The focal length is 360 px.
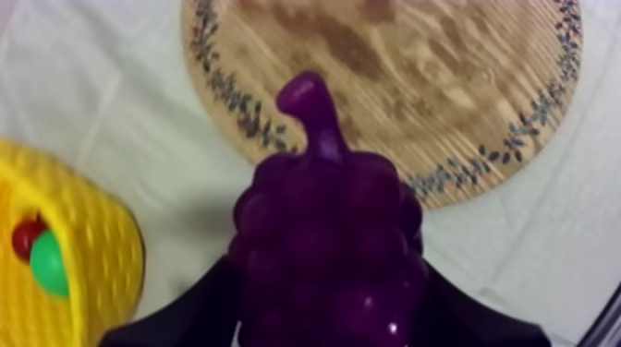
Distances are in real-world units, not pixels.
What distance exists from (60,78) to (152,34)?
0.123 metres

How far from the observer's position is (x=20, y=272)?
29.2 centimetres

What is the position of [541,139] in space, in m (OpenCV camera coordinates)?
(0.182, -0.029, 0.237)

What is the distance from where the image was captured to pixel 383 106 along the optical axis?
256 millimetres

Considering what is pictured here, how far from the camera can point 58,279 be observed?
24.6 cm

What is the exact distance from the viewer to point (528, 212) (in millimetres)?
248

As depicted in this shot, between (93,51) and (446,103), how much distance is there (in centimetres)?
31.8

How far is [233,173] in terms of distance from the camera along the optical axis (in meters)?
0.276

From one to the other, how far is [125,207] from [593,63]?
0.434 metres

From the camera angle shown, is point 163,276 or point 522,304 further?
point 163,276

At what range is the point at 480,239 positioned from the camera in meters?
0.256

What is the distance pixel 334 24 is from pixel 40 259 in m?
0.324

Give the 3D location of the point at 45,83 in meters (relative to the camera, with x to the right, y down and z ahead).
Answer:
(-0.281, -0.100, 0.294)

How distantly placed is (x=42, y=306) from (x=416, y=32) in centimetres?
44.0

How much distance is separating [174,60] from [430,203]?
234 millimetres

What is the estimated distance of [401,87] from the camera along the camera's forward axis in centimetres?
25.3

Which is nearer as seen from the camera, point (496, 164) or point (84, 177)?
point (496, 164)

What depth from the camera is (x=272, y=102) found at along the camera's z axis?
0.857ft

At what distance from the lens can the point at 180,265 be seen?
11.50 inches

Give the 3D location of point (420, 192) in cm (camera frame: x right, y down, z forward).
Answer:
(8.1, 1.1, 25.6)
